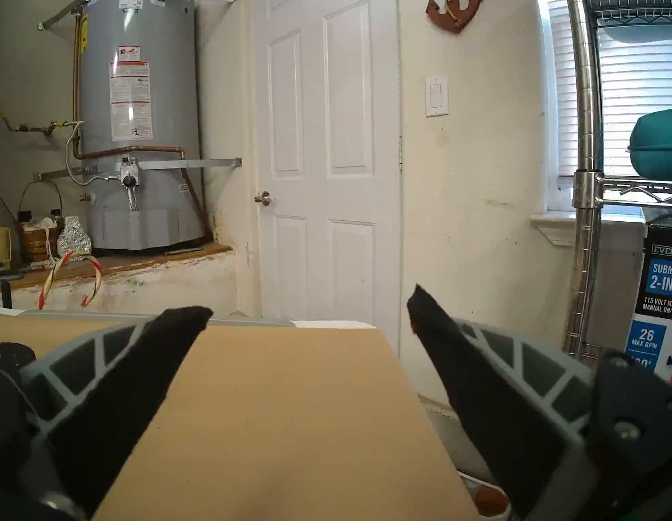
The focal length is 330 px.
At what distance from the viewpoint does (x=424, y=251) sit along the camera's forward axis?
3.438ft

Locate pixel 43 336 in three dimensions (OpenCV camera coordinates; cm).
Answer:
(-36.8, 10.4, 35.6)

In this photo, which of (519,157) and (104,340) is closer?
(104,340)

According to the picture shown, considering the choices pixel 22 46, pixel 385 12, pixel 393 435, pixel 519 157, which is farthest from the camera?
pixel 22 46

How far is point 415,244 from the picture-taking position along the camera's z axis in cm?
107.1

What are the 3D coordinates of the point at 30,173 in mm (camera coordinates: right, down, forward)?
(-1641, -439, 1429)

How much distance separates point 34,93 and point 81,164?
58.6cm

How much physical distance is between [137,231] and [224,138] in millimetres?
664

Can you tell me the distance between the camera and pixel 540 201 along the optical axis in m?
0.81

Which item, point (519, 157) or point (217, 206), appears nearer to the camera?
point (519, 157)

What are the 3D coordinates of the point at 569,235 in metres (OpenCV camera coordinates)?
(0.565, -0.053, 0.767)

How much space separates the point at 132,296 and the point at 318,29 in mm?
1374

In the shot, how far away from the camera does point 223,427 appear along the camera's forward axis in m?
0.26

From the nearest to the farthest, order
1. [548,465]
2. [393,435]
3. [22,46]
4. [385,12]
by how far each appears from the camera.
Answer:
1. [548,465]
2. [393,435]
3. [385,12]
4. [22,46]

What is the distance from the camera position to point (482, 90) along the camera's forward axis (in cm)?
83.4

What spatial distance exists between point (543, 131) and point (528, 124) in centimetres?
4.2

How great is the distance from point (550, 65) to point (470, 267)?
575 millimetres

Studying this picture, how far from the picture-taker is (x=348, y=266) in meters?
1.31

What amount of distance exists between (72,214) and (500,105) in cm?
195.7

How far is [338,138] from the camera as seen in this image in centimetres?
123.1

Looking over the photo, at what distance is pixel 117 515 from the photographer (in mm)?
165

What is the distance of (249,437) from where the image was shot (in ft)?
0.81
